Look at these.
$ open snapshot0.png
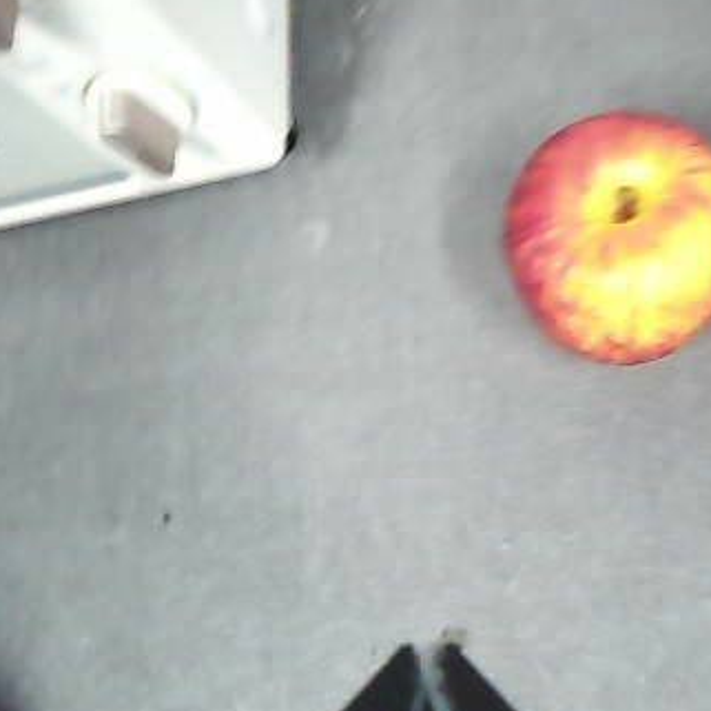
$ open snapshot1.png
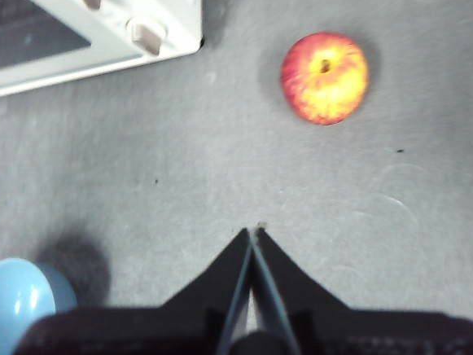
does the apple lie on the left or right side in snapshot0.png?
Right.
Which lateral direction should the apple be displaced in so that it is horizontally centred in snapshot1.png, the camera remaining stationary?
Left.
